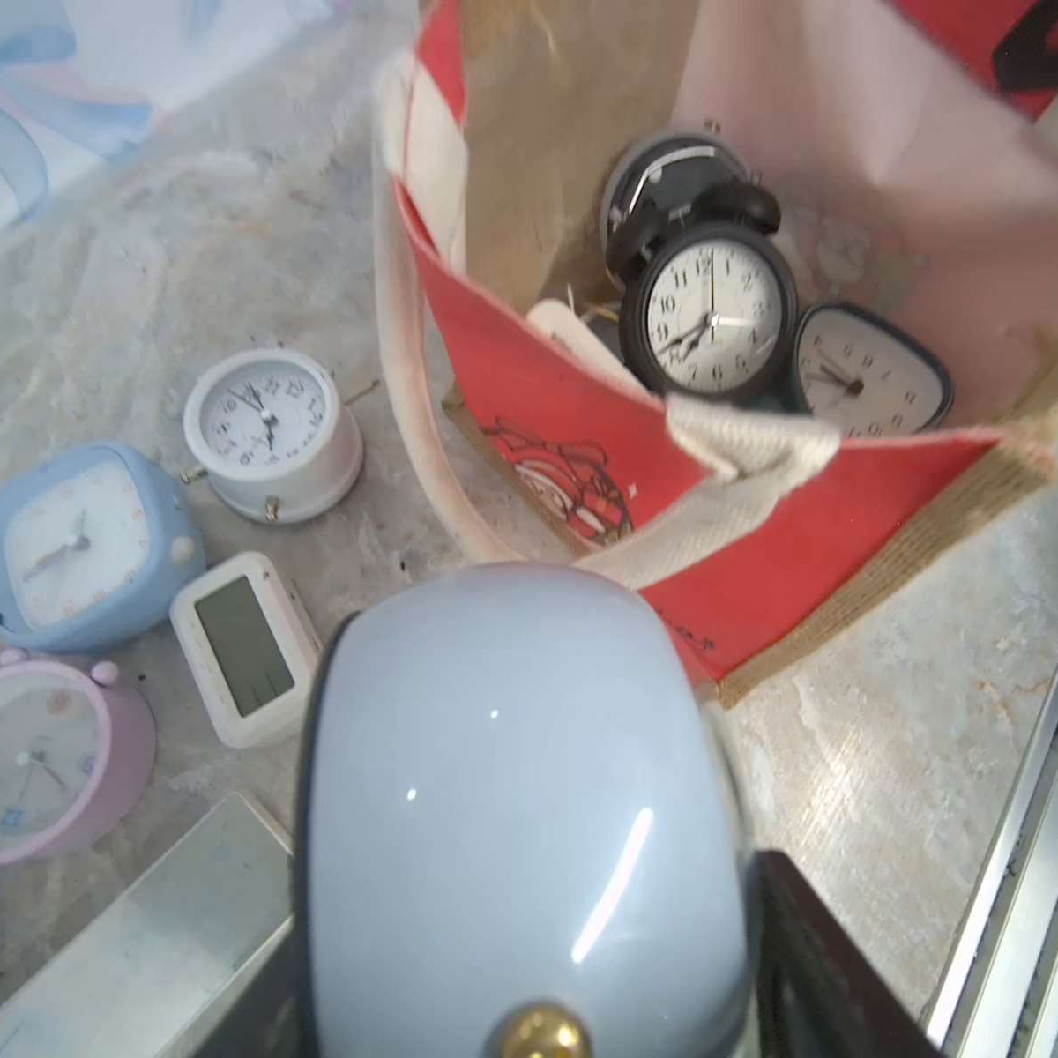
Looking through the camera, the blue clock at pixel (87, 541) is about 30 cm away.
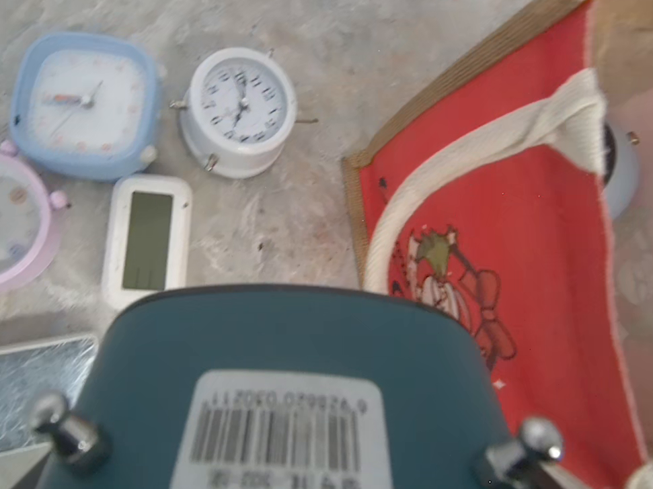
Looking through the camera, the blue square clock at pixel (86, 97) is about 31 cm away.
